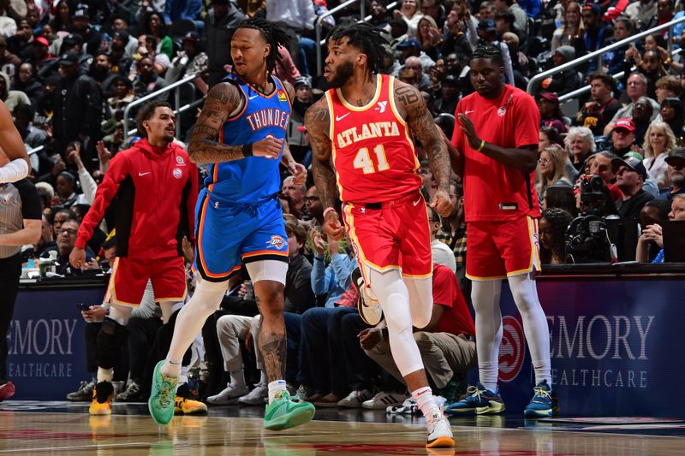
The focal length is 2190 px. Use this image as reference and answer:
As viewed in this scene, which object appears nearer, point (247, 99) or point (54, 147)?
point (247, 99)

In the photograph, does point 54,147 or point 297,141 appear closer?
point 297,141

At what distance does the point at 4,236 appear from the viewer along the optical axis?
53.9ft

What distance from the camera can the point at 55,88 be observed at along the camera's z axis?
36233 mm

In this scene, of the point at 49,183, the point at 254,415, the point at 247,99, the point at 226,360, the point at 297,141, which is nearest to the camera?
the point at 247,99

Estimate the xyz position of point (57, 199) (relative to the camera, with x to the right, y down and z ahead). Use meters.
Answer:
(-4.02, -0.40, 30.93)

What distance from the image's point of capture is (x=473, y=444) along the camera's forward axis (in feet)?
37.2

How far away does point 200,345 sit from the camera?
64.8 feet

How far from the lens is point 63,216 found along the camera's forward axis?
84.1 feet

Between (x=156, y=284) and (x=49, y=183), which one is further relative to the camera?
(x=49, y=183)

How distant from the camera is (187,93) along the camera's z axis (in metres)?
33.4

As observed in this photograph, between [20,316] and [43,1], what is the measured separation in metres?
22.8

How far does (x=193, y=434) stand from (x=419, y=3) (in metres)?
20.1

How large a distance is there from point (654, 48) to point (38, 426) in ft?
40.5

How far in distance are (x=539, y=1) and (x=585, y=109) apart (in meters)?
8.61

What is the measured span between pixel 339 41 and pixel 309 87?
14.9 meters

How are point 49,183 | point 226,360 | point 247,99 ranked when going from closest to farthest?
point 247,99, point 226,360, point 49,183

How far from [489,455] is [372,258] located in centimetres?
194

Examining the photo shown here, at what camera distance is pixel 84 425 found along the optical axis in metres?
14.5

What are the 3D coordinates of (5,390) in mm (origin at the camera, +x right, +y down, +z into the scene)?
(-2660, 1285, 17291)

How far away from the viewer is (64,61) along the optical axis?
3447 centimetres

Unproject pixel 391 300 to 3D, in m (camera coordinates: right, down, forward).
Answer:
(0.26, 0.39, 11.66)

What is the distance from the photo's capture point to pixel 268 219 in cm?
1359
